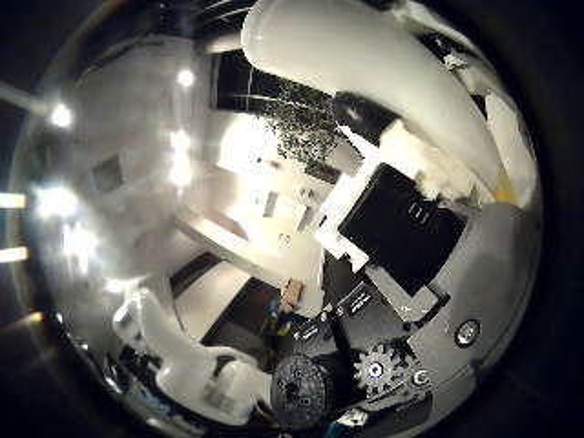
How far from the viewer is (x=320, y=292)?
103.18 inches

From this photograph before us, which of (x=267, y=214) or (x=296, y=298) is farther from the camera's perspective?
(x=267, y=214)

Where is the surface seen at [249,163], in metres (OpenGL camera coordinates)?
(-1.019, 1.372, -3.437)

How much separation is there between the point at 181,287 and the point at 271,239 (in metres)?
3.804

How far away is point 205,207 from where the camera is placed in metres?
4.711

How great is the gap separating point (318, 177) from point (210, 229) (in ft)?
10.694

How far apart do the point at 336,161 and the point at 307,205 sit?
131.0 centimetres

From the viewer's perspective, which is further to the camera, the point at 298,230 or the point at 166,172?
the point at 298,230

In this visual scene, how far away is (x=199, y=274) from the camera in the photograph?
185.98 inches

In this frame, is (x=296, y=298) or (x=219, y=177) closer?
(x=296, y=298)

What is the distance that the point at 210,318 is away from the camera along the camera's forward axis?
123.34 inches

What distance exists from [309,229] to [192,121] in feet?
14.950

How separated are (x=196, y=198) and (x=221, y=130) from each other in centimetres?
243.9

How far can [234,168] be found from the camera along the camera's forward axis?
3.623 meters

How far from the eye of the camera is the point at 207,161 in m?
3.724

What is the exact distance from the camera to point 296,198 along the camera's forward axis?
11.504 feet

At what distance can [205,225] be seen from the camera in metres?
3.756

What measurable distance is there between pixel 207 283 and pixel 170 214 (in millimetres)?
2652

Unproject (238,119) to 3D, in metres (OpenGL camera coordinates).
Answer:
(-1.268, 2.449, -2.967)

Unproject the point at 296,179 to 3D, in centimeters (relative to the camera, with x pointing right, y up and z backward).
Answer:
(20.6, 86.8, -329.6)

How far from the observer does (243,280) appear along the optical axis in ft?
15.587
